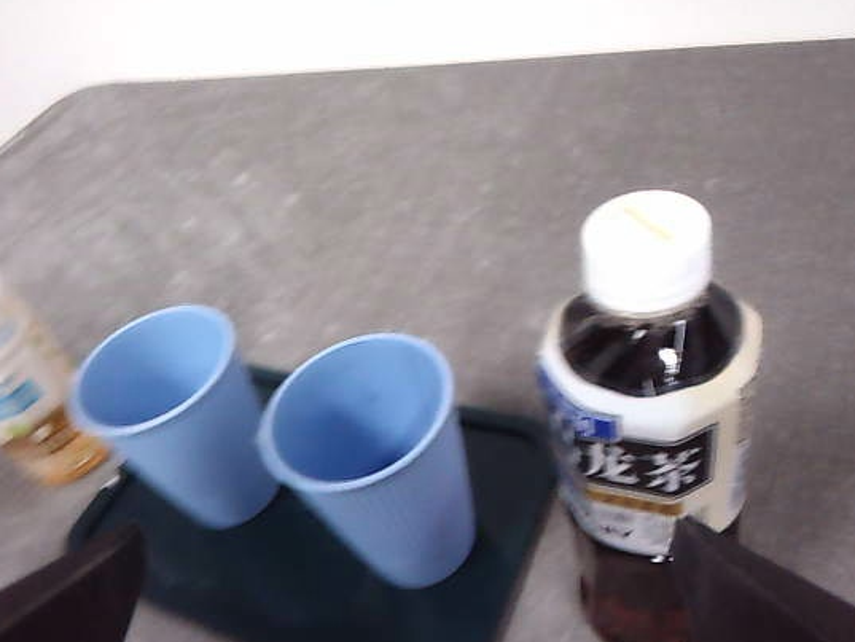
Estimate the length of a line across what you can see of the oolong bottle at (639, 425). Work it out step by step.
True size ~ 5.8 cm
Opposite edges: (548, 415), (749, 437)
Size in the image = sqrt((749 - 548)**2 + (437 - 415)**2) = 202 px
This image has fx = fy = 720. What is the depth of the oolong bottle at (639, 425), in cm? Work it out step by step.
Distance from the camera = focal length * true size / size in the image = 720 * 5.8 / 202 = 20.7 cm
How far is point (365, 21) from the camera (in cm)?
73.0
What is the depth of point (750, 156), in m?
0.51
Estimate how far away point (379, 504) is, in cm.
28.4
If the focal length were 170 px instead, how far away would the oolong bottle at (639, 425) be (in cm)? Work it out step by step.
Distance from the camera = focal length * true size / size in the image = 170 * 5.8 / 202 = 4.9 cm
